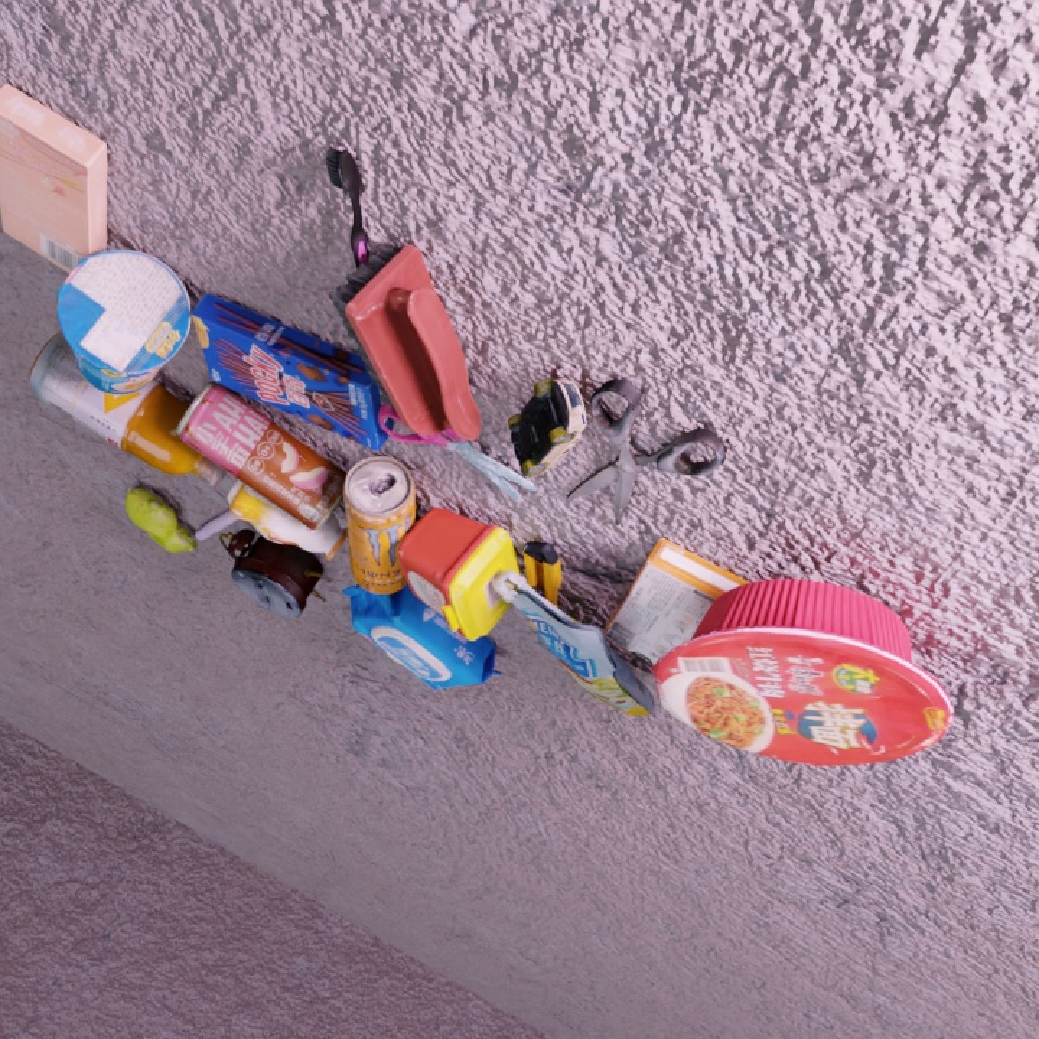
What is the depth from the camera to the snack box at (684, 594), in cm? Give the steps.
Opposite edges: (710, 561), (650, 665)
Real size across the line of sight ≈ 9.1 cm
Size in the image = √((710 − 650)² + (665 − 561)²) = 120 px
Focal length ≈ 1320 px
Distance = focal length × real size / size in the image = 1320 × 9.1 / 120 = 100.1 cm
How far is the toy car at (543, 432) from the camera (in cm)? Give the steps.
Opposite edges: (578, 387), (518, 465)
Real size across the line of sight ≈ 6.5 cm
Size in the image = √((578 − 518)² + (465 − 387)²) = 98 px
Distance = focal length × real size / size in the image = 1320 × 6.5 / 98 = 87.6 cm
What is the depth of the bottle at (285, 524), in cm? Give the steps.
Opposite edges: (225, 497), (343, 543)
Real size across the line of sight ≈ 11.3 cm
Size in the image = √((343 − 225)² + (543 − 497)²) = 127 px
Distance = focal length × real size / size in the image = 1320 × 11.3 / 127 = 117.4 cm
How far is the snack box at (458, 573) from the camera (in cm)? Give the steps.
Opposite edges: (416, 522), (507, 611)
Real size across the line of sight ≈ 10.4 cm
Size in the image = √((507 − 416)² + (611 − 522)²) = 127 px
Distance = focal length × real size / size in the image = 1320 × 10.4 / 127 = 108.1 cm
